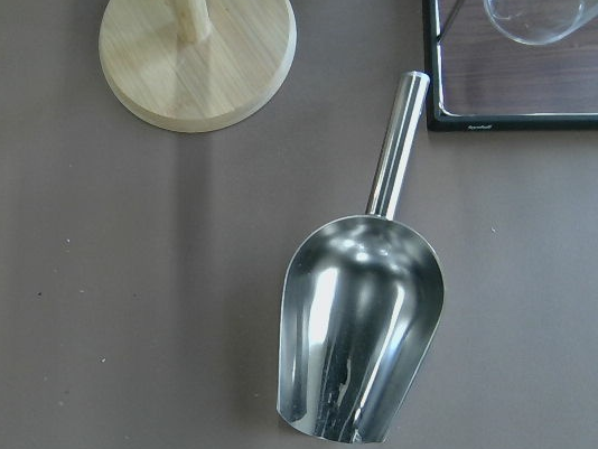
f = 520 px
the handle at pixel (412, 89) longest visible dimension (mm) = 91
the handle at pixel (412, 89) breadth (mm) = 16
